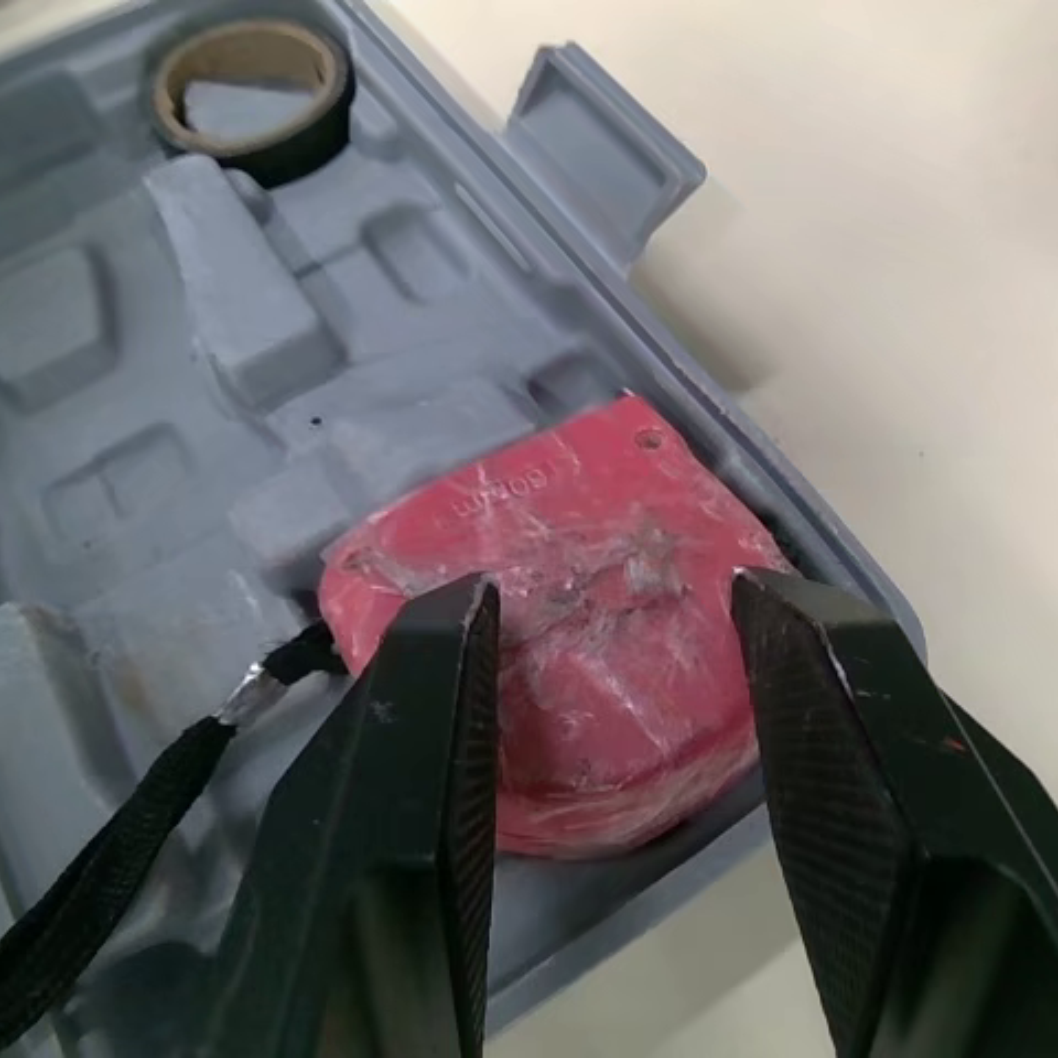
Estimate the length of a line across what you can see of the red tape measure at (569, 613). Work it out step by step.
Actual size ≈ 5.7 cm
Endpoints: (449, 471), (720, 791)
Size in the image = √((720 − 449)² + (791 − 471)²) = 419 px
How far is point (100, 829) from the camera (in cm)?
11.2
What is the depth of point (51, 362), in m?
0.153
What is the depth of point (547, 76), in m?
0.147
